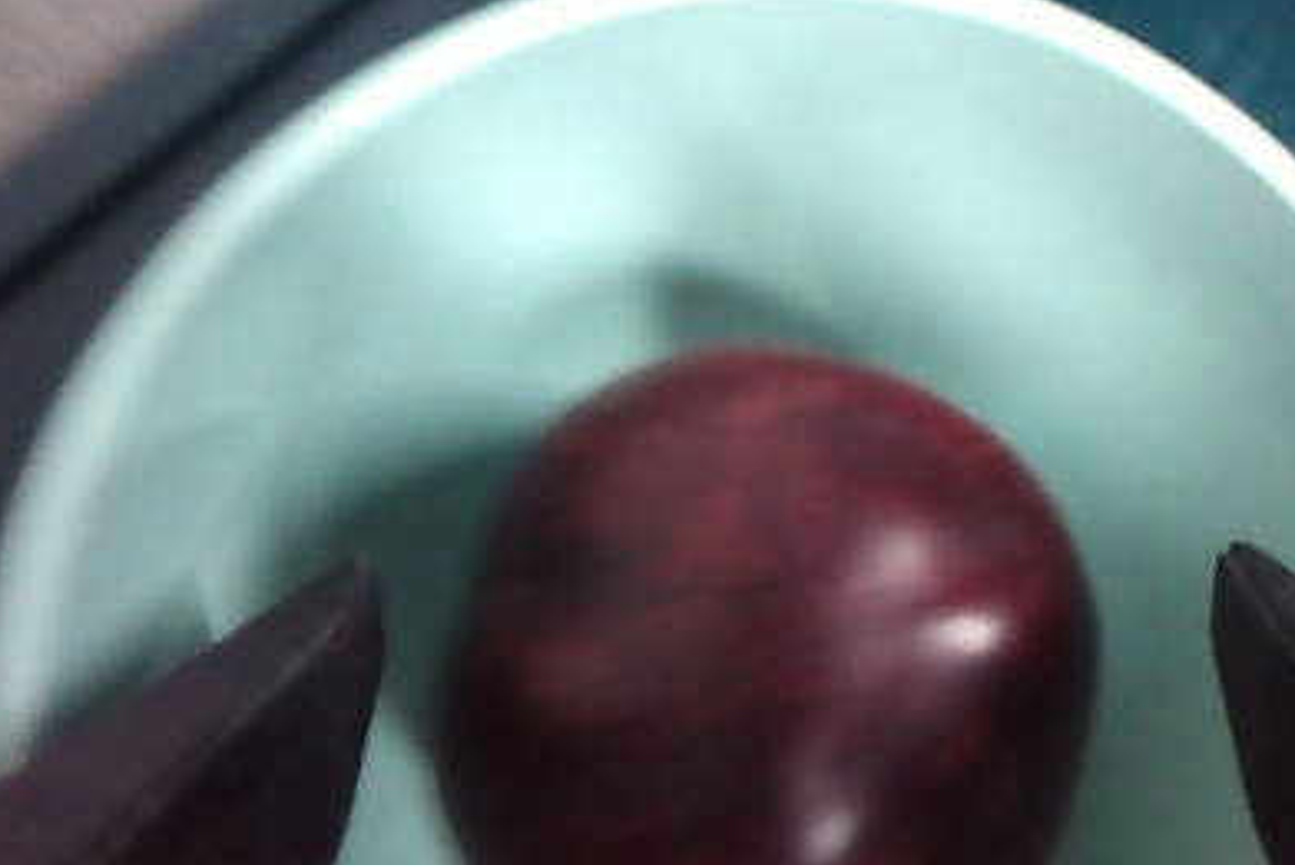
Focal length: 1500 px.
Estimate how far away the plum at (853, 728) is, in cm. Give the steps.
Real span ≈ 5.2 cm
Edges: (467, 605), (1067, 796)
Span in pixels = √((1067 − 467)² + (796 − 605)²) = 630 px
Depth = focal length × real span ÷ span in pixels = 1500 × 5.2 ÷ 630 = 12.4 cm
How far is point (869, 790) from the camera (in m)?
0.113
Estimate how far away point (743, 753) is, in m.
0.112
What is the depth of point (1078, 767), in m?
0.129
